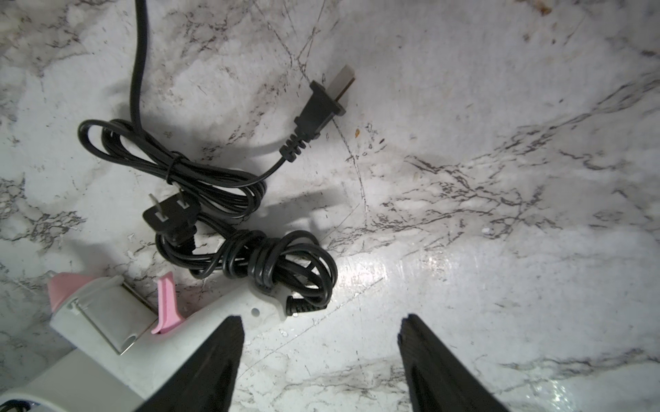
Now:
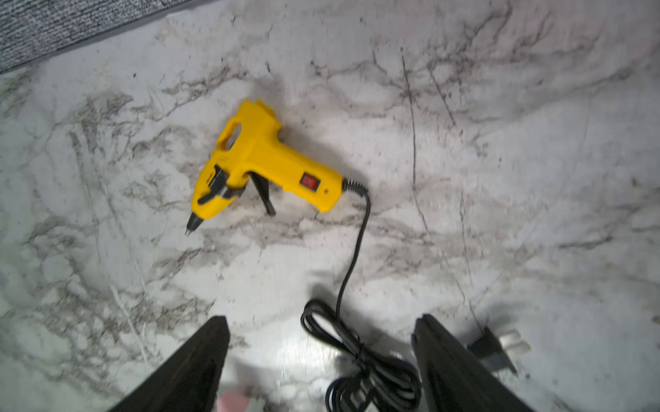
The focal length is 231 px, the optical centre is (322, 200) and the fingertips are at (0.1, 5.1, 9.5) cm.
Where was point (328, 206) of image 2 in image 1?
out of view
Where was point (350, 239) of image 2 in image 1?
[132, 17]
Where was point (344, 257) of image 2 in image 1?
[136, 50]
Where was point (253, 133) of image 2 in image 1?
out of view
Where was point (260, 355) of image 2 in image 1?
[101, 226]
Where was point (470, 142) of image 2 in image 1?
out of view
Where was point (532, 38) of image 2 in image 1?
out of view
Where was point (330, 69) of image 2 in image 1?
out of view
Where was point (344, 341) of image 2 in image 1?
[155, 160]
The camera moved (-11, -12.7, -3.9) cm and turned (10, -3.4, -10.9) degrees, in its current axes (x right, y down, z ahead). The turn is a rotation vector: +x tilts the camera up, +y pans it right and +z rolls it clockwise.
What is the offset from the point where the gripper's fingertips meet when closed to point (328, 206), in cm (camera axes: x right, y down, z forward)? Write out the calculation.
In image 1: out of view, so can't triangulate
Estimated depth ~ 18.1 cm
Right of the camera = (x - centre x) * depth / focal length = (328 - 322) * 18.1 / 231 = 0.5 cm
Down from the camera = (y - centre y) * depth / focal length = (206 - 200) * 18.1 / 231 = 0.5 cm
From the fingertips = (right, down, depth) - fingertips = (0.5, 0.5, 18.1) - (0.1, 5.1, 9.5) = (0.4, -4.6, 8.6) cm
Between the fingers? no
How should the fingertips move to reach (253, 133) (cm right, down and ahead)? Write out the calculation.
In image 1: out of view, so can't triangulate
Estimated depth ~ 18.4 cm
Right of the camera ~ -5.5 cm
Down from the camera ~ -5.0 cm
From the fingertips = (right, down, depth) - fingertips = (-5.5, -5.0, 18.4) - (0.1, 5.1, 9.5) = (-5.6, -10.1, 8.9) cm
Between the fingers? no
